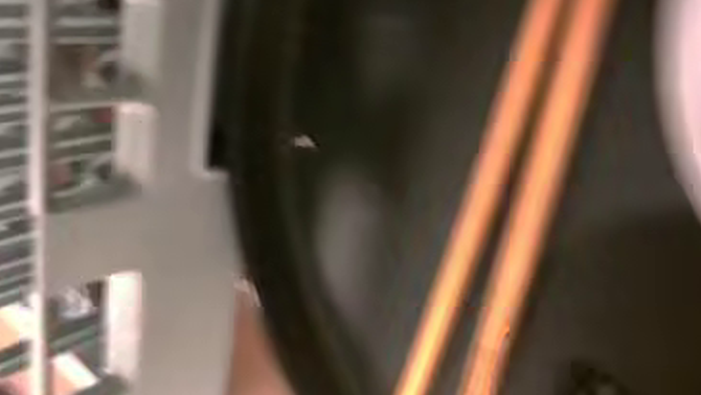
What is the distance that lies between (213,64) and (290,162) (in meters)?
0.052

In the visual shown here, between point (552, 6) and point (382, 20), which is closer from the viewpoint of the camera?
point (552, 6)

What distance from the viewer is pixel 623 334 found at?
0.651ft

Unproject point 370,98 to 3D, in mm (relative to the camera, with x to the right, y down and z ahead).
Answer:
(7, -36, 230)

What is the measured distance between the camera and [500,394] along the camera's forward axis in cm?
22.6

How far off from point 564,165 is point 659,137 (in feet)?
0.086

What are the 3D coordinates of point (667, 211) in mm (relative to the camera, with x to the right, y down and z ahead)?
(85, 3, 184)

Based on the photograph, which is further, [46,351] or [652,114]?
[46,351]

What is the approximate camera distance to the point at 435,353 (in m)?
0.234

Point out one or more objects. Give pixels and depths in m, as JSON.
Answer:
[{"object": "chopsticks", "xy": [535, 185], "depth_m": 0.198}]

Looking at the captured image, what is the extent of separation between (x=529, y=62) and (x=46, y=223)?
164 mm

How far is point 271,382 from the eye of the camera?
0.300 metres

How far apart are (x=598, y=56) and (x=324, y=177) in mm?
108

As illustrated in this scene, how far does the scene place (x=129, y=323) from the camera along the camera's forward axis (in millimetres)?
253

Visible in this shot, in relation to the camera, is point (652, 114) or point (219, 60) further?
point (219, 60)

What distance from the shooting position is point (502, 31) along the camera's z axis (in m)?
0.197

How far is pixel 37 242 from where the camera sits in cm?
20.3

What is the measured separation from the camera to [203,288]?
10.91 inches
